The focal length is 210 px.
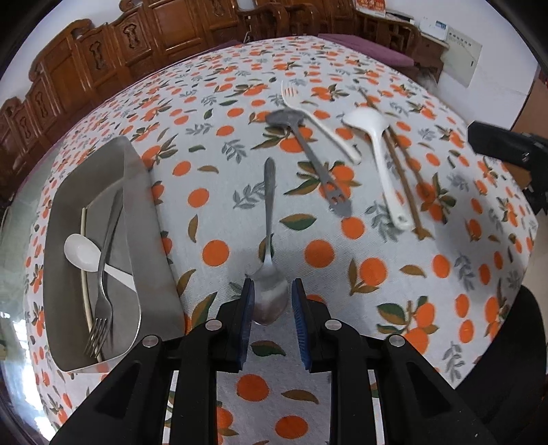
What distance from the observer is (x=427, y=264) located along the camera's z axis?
5.35 inches

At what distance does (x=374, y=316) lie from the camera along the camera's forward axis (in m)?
0.12

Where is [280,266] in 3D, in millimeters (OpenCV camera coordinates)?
(5, 24, 147)

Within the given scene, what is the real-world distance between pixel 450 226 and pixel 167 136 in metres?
0.34

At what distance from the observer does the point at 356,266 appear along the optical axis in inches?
5.60

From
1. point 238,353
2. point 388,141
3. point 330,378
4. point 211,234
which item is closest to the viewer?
point 238,353

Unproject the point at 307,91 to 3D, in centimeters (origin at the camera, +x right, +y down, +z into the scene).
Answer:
(4.9, -20.4, 25.2)

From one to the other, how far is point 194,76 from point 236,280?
0.42 meters

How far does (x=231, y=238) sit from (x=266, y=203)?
40mm

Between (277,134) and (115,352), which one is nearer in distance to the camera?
(115,352)

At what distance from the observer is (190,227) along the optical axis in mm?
166

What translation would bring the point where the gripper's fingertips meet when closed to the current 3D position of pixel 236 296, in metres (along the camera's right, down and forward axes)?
(-0.026, 0.009, 0.009)

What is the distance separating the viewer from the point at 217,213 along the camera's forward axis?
0.558ft

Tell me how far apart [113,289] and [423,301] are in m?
0.26

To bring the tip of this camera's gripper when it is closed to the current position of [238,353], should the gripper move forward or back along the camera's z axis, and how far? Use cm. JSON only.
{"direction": "back", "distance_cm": 6.2}

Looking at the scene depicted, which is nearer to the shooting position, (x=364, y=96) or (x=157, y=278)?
(x=157, y=278)

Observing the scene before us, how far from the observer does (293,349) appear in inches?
4.77

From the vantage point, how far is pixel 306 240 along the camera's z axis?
15.4 cm

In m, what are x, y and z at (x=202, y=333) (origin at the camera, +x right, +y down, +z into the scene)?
(-0.028, 0.039, 0.072)

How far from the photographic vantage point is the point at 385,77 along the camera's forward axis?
0.29 m

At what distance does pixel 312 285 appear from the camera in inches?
5.49

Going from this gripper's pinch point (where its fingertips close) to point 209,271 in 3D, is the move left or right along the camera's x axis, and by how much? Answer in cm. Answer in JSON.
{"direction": "left", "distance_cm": 4.7}

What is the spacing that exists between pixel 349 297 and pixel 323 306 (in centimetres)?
4.9

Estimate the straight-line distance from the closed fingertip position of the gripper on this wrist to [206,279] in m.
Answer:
0.05

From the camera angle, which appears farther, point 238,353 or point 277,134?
point 277,134

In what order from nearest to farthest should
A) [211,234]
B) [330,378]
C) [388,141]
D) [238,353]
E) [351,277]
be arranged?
1. [238,353]
2. [330,378]
3. [351,277]
4. [211,234]
5. [388,141]

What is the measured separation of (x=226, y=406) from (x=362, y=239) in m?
0.16
